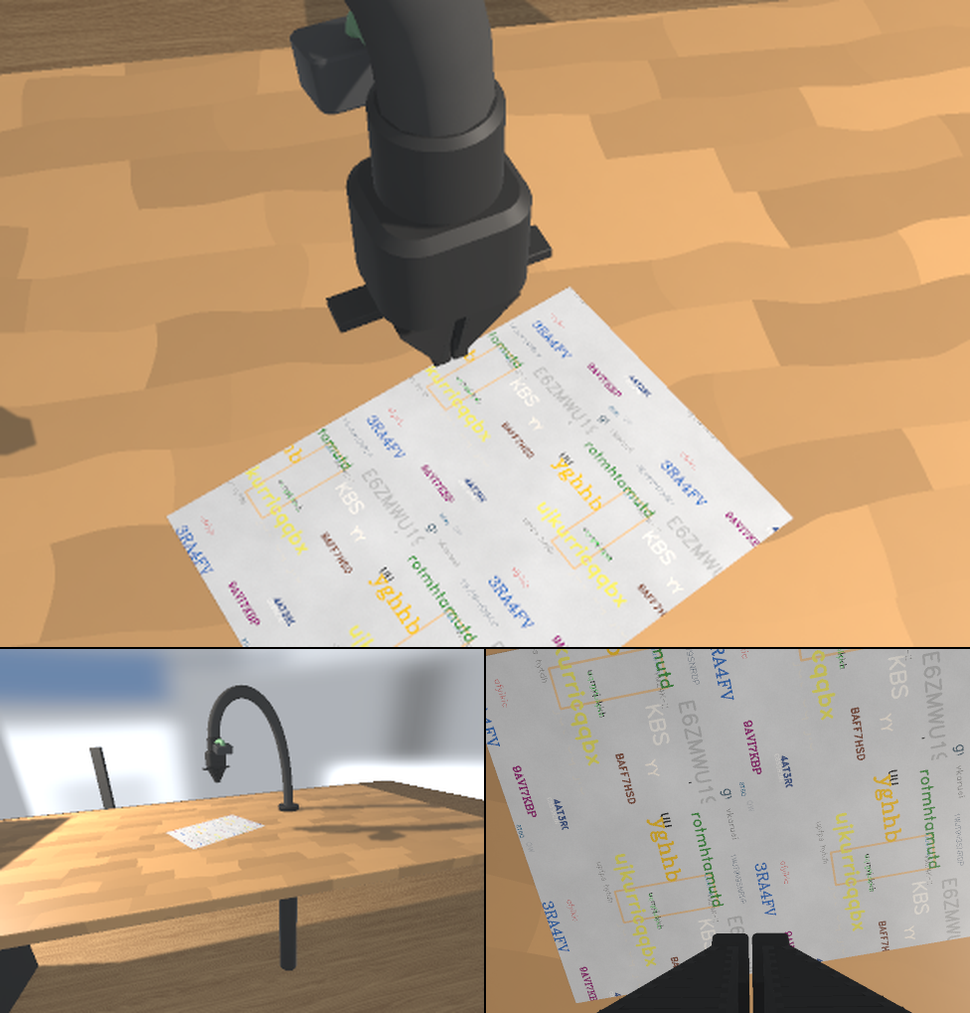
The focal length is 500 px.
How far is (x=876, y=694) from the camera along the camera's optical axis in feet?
0.836

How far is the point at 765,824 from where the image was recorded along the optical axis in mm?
280

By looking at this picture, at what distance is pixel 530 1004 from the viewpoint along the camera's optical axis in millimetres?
324

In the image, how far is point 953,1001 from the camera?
31.5 cm

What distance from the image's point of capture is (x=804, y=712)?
0.850 feet

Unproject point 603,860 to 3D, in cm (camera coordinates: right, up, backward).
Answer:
(-7.1, -1.7, -29.0)

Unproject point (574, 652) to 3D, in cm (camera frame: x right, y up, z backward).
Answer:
(-7.8, 9.1, -25.3)

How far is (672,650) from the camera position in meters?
0.251

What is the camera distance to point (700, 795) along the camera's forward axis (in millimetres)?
276

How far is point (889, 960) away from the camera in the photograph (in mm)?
306

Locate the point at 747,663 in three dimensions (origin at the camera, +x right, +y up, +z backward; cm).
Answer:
(1.0, 8.6, -25.2)

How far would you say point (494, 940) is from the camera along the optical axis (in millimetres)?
309
